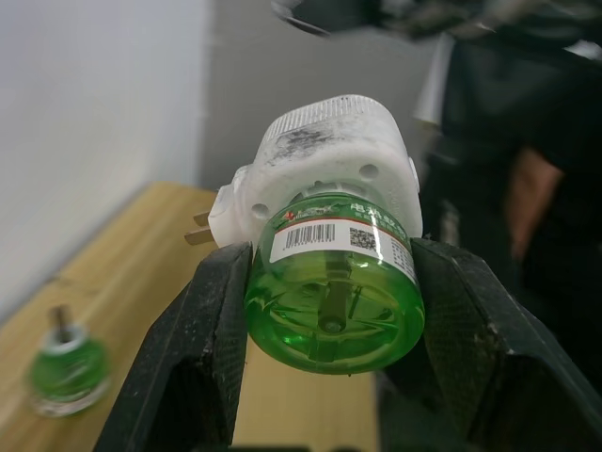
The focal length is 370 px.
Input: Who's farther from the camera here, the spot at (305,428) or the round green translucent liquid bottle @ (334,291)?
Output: It's the spot at (305,428).
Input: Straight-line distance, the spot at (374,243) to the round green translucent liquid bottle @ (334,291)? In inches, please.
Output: Around 0.5 in, point to point.
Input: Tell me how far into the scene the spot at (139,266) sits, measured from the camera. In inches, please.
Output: Roughly 16.4 in.
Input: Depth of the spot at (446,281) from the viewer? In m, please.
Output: The camera is 0.077 m from the spot at (446,281).
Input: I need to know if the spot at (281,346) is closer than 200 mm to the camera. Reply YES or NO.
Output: YES.
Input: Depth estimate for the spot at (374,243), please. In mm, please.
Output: Close to 82 mm.
